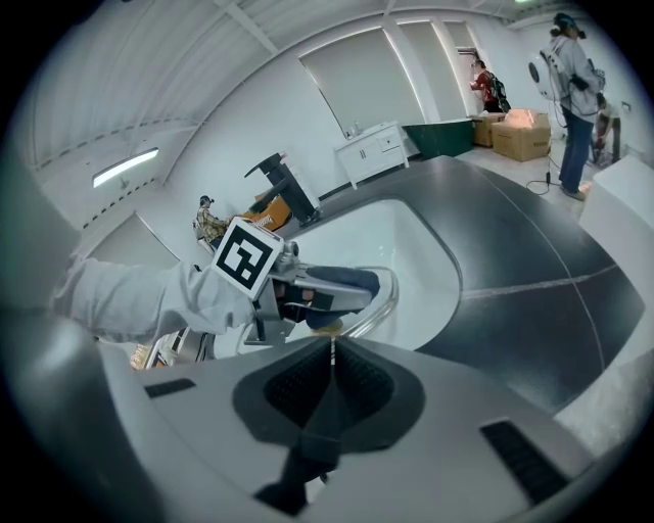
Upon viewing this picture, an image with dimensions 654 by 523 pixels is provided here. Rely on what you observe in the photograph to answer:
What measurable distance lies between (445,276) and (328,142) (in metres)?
2.94

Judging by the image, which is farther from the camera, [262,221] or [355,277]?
[262,221]

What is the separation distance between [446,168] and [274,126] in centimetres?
301.6

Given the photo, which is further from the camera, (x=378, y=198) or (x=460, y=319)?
(x=378, y=198)

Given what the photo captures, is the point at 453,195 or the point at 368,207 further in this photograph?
the point at 368,207

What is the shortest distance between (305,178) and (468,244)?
303.3 cm

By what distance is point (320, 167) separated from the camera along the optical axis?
252.9 centimetres

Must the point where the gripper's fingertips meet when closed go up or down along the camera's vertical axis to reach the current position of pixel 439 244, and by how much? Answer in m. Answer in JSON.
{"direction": "up", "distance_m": 0.073}

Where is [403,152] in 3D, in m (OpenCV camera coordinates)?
(1.069, -1.666, 1.958)

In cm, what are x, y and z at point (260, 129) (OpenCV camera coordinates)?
(-127.2, -229.7, 204.1)

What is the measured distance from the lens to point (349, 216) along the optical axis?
341mm

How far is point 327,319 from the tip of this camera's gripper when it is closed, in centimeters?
9.9

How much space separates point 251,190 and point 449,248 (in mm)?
3488

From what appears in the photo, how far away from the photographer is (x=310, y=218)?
37.7 centimetres

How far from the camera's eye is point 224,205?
295.0cm

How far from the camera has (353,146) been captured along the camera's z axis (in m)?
1.93

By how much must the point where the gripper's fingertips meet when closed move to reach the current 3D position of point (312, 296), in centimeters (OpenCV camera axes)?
(-1.7, -1.3, 6.5)

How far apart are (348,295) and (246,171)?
3401mm

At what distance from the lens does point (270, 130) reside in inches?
81.50

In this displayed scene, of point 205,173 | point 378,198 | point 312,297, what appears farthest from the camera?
point 205,173

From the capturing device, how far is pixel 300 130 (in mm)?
2106

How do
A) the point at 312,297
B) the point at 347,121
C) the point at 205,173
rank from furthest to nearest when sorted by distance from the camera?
1. the point at 205,173
2. the point at 347,121
3. the point at 312,297

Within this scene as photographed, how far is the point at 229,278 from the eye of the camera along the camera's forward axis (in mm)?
147

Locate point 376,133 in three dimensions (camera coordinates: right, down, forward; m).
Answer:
(0.618, -1.835, 1.792)

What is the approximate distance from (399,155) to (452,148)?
0.88 meters

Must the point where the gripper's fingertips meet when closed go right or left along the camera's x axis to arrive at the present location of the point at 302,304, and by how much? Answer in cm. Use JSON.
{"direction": "left", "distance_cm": 2.8}

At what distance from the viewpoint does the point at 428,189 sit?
0.24 metres
